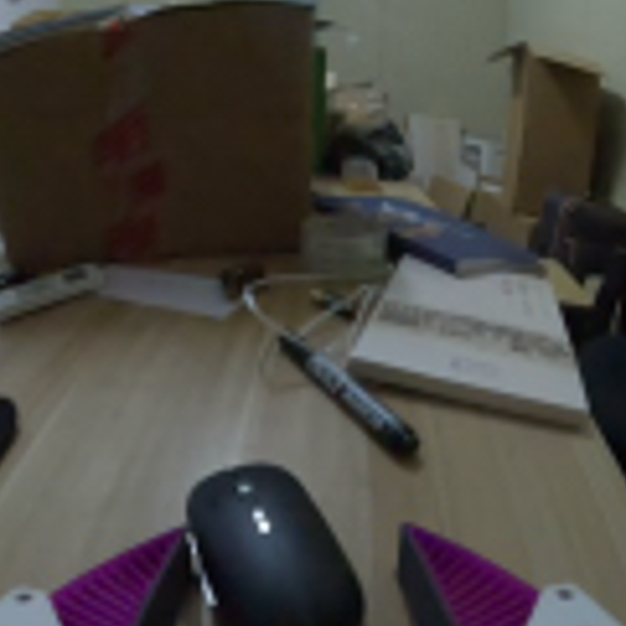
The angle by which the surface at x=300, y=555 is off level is 11 deg.
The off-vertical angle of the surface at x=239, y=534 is 68 deg.
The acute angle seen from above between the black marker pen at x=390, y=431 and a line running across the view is 57 deg.
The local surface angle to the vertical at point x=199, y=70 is 1 deg.
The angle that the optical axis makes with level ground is 27 deg.
